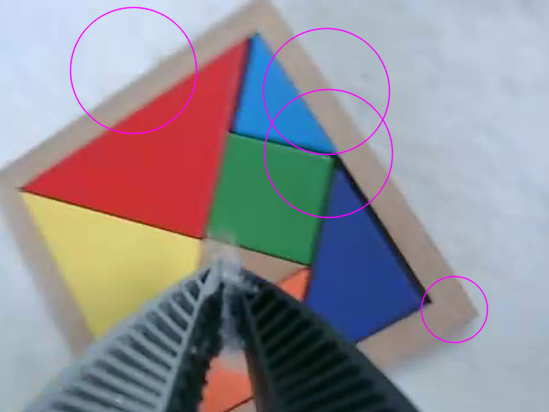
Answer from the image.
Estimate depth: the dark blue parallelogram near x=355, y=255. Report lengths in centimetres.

16.4 cm.

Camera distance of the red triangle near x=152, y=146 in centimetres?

17.5 cm.

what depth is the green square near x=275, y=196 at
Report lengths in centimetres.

16.7 cm.

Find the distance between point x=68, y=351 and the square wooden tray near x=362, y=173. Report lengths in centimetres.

11.8 cm.

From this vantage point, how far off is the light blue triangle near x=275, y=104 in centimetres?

16.9 cm.

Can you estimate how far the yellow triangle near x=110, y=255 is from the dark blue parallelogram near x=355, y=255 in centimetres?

8.0 cm.

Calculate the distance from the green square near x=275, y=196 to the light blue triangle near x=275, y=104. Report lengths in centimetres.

3.0 cm.

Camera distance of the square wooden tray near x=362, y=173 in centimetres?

16.5 cm.

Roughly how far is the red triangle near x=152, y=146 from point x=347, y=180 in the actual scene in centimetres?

6.5 cm.

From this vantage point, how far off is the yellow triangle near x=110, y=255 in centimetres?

17.6 cm.

